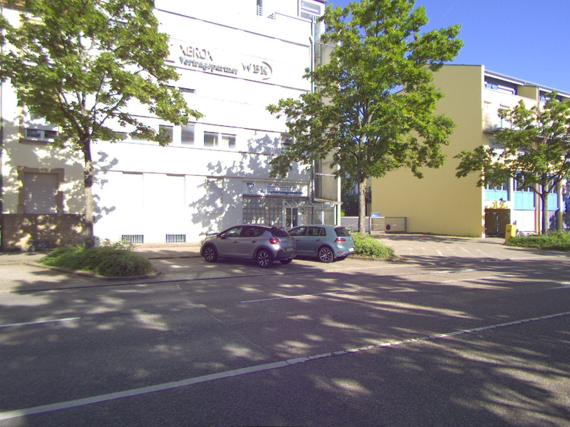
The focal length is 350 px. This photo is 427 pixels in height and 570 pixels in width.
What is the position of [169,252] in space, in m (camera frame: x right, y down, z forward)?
(-5.06, 1.63, 15.18)

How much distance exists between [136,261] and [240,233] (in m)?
3.88

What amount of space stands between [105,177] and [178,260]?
7.76 metres

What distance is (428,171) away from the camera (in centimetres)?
3595

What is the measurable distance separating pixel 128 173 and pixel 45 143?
3926 millimetres

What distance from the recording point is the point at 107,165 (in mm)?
17703

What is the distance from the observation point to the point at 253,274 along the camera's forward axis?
10.5m

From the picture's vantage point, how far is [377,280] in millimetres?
9594

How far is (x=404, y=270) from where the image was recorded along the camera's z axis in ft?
37.7

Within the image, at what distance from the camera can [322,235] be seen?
46.7 feet

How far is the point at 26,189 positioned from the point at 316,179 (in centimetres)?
1793

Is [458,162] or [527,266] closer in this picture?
[527,266]

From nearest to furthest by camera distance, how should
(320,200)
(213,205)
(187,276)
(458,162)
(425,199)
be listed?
1. (187,276)
2. (213,205)
3. (320,200)
4. (458,162)
5. (425,199)

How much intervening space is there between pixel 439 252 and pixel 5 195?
20825 mm

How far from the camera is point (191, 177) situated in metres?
19.8

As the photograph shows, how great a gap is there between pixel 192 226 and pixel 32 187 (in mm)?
7906

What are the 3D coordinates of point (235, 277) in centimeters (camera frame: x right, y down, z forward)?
(-144, 178, 1004)

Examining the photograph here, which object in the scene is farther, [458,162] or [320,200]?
[458,162]

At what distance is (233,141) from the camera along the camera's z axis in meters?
21.0

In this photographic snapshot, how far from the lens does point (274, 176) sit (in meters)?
22.1

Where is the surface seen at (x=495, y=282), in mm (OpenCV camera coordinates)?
(5358, 1693, 9178)

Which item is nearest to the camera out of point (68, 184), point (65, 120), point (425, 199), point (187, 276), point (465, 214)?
point (187, 276)

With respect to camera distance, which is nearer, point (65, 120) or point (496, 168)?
point (65, 120)
